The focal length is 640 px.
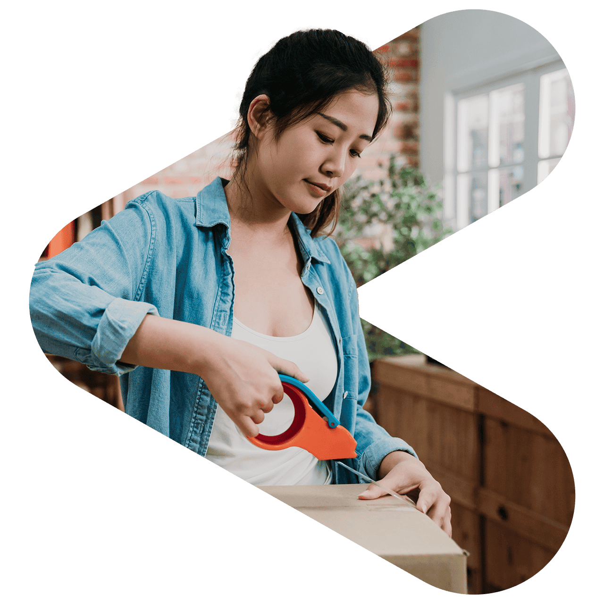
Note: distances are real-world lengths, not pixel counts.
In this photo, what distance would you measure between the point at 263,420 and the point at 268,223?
0.40 meters

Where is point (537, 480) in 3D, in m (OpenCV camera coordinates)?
(0.54, 0.41, 1.48)

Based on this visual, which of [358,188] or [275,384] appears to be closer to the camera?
[275,384]

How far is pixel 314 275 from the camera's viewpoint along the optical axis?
1.40m

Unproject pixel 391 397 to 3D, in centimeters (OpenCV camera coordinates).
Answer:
(21, 22, 149)

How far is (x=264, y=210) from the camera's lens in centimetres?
133

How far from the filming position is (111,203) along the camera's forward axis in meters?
1.28

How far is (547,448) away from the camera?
149 centimetres

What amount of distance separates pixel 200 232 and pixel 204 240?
2 cm

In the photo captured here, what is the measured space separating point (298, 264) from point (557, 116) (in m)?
0.72

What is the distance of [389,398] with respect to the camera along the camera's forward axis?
1.48 metres

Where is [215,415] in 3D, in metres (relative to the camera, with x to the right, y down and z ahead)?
(-0.17, 0.22, 1.24)

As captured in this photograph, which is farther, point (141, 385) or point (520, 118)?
point (520, 118)

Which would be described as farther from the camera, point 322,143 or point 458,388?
point 458,388

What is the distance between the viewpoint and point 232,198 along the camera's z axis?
1.32m

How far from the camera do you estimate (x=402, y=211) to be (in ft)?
5.25

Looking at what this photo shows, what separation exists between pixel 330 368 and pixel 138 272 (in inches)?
17.2

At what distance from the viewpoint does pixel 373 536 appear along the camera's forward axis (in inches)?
51.9

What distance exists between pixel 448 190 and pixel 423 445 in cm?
61

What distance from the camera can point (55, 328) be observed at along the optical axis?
1157 millimetres

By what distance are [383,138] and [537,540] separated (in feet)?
3.19
